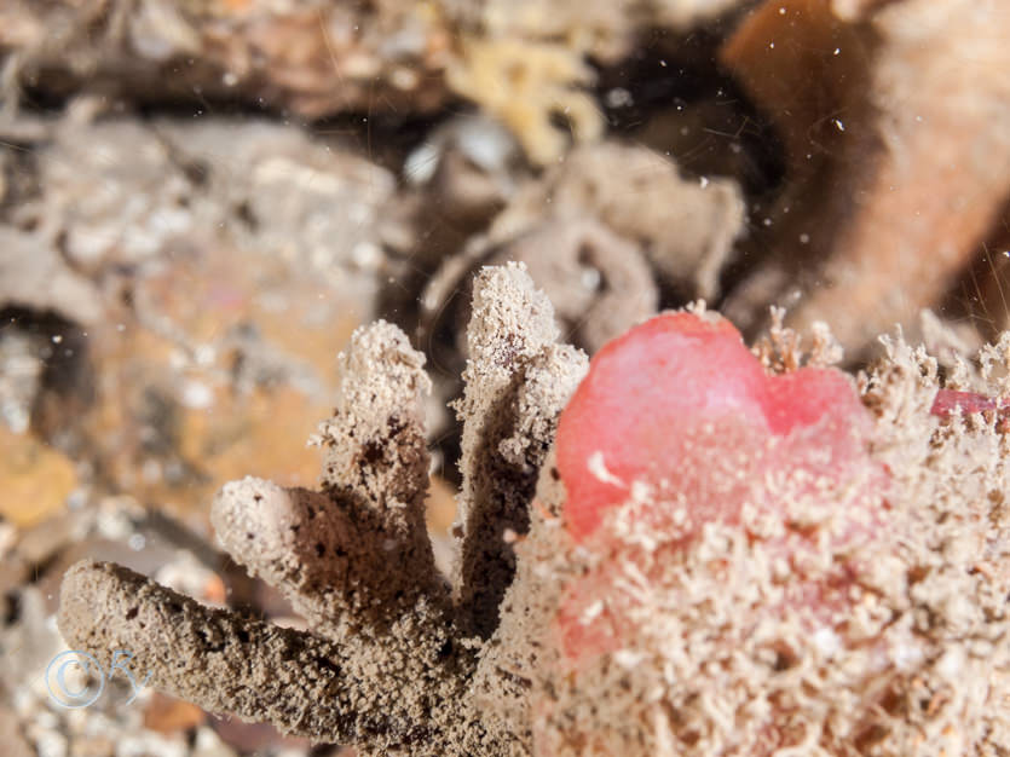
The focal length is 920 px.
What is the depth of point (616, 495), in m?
0.025
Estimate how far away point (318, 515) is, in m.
0.032
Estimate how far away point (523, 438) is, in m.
0.033
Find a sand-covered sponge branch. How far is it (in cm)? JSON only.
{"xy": [226, 658], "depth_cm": 3.4}
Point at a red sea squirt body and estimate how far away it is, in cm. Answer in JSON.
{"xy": [699, 423], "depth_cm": 2.4}
